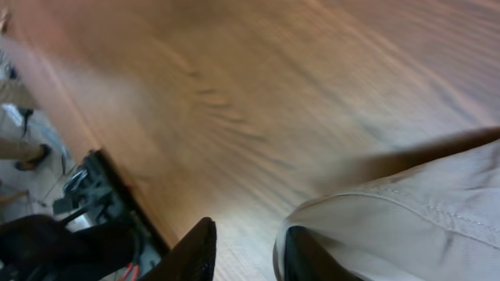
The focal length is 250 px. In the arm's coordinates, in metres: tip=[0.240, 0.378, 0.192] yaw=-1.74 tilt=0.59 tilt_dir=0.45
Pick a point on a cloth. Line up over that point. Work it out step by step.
Cloth: at (407, 227)
Spot straight below the gripper: (313, 179)
Offset right in the image ≈ 0.088 m
Offset up in the image ≈ -0.041 m
Image right, in the arm's axes = (cos(yaw), sin(yaw)) = (cos(-1.74), sin(-1.74)) = (-0.168, -0.986)
Image up, in the arm's axes = (-sin(yaw), cos(yaw)) = (0.986, -0.168)
Move = offset right · image right + offset up · image up = 0.088 · (-0.168, -0.986) + (-0.041) · (0.986, -0.168) = (-0.055, -0.080) m
New position = tip + move = (0.240, 0.378) + (-0.055, -0.080) = (0.185, 0.298) m
Distance to move = √((-0.055)² + (-0.080)²) = 0.097 m
Lined up before moving (within 0.02 m)? 0.097 ≥ 0.02, so no
